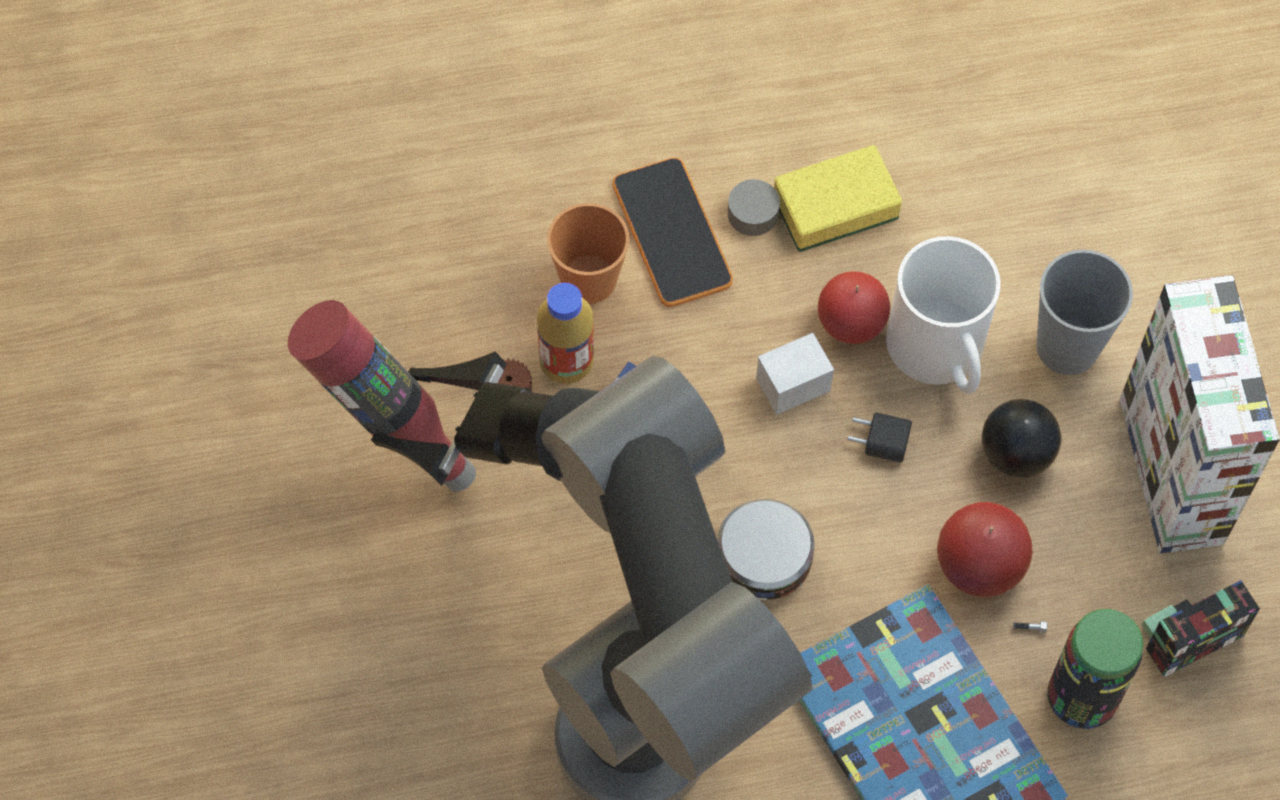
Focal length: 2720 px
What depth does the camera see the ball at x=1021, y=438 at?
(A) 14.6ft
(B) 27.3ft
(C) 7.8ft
C
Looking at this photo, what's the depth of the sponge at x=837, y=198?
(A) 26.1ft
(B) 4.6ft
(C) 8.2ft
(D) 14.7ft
C
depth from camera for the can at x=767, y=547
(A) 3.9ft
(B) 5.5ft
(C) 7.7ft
C
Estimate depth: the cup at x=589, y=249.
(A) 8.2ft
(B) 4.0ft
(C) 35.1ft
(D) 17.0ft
A
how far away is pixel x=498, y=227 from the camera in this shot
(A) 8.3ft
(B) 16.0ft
A
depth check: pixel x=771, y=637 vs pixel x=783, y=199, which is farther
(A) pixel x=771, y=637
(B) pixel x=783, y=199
B
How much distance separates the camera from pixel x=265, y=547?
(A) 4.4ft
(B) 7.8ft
B
